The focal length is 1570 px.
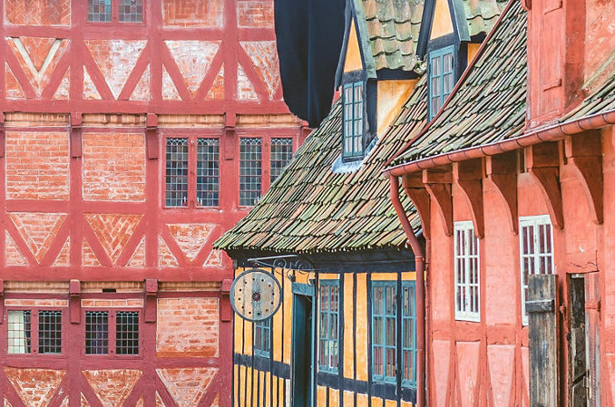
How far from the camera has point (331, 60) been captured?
24.4 meters

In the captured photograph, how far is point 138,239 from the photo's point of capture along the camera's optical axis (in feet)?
85.3

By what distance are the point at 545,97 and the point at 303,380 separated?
29.6 feet

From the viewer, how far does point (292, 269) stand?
21.0 metres

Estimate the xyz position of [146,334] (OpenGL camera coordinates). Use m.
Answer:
(-2.68, -2.19, -26.09)

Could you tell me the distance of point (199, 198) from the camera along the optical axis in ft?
86.0

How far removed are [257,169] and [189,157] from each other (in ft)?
3.80

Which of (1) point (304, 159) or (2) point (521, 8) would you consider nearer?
(2) point (521, 8)

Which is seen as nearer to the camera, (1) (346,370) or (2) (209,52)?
(1) (346,370)

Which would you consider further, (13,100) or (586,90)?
(13,100)

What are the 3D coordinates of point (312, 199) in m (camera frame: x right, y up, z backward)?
(0.07, 0.05, -21.34)

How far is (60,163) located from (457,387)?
11.9 m

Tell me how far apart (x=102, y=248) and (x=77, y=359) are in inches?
73.9

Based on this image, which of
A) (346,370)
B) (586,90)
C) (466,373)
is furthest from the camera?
(346,370)

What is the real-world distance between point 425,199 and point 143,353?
1099 centimetres

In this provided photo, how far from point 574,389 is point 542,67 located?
274 cm

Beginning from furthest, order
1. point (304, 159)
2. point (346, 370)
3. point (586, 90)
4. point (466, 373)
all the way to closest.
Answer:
point (304, 159)
point (346, 370)
point (466, 373)
point (586, 90)

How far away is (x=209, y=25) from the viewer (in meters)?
26.0

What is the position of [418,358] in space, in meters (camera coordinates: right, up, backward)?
(1.15, -1.61, -16.37)

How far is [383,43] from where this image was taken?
19869mm

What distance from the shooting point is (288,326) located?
71.1 feet

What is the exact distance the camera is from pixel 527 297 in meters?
13.4

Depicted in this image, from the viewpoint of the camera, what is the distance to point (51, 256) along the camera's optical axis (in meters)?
25.8
